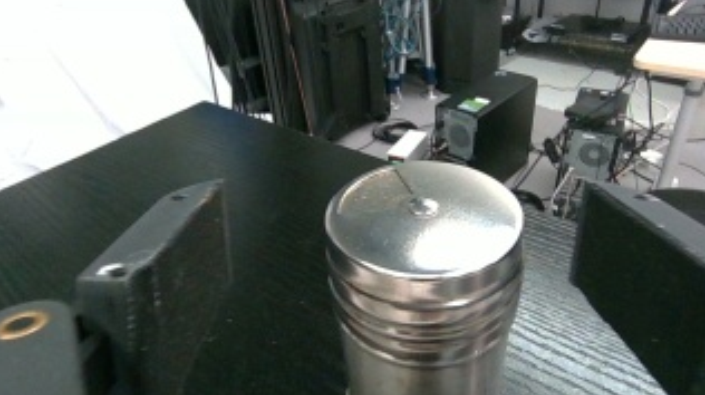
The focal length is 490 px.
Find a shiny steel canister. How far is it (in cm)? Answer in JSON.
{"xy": [422, 293], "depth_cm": 8.6}
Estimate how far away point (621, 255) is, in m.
0.083
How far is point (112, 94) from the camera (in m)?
1.695
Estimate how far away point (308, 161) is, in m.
0.278
